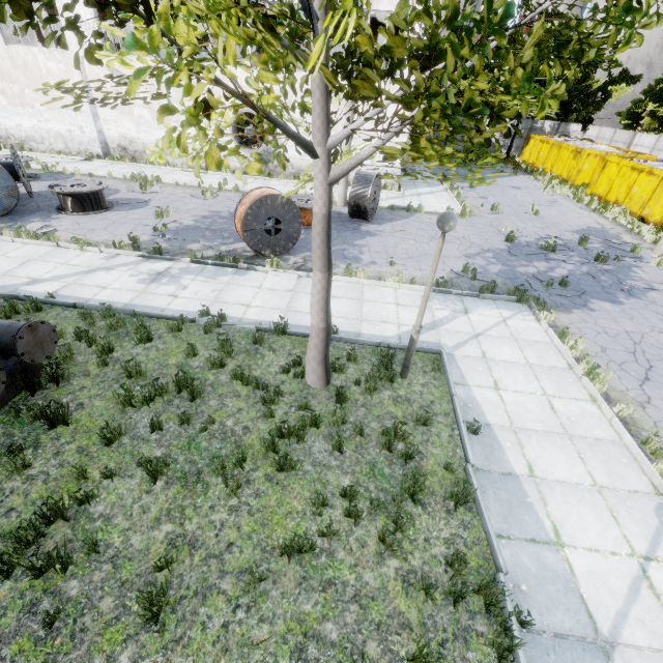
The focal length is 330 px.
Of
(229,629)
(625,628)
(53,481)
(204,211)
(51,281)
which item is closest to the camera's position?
(229,629)

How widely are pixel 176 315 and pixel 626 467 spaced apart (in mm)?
9511

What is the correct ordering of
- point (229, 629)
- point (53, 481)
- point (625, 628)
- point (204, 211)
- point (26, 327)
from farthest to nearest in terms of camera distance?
point (204, 211)
point (26, 327)
point (53, 481)
point (625, 628)
point (229, 629)

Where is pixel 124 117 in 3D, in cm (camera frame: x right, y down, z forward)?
(-1234, -1278, 1980)

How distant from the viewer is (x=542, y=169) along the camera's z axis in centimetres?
2952

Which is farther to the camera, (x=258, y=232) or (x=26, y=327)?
(x=258, y=232)

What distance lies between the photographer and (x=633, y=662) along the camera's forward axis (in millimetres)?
3672

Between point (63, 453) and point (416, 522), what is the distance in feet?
17.8

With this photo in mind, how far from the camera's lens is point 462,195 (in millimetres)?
20766

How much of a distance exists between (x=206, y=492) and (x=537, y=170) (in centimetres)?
3638

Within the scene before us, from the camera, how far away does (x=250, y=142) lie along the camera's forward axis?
20.1m

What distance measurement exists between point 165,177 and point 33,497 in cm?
1894

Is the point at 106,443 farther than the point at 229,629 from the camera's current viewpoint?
Yes

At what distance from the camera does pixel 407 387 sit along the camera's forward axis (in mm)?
6840

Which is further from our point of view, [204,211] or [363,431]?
[204,211]

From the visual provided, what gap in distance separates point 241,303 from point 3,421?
16.8 feet

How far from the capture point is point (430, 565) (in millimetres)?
4285

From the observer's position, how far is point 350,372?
7086 mm

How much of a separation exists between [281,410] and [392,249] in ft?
29.0

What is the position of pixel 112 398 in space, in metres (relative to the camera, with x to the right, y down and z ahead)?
(-4.00, 1.22, 6.05)

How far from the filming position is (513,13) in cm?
268

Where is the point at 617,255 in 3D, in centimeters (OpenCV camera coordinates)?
(1215, -323, 1406)

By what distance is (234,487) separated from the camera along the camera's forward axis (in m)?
4.74
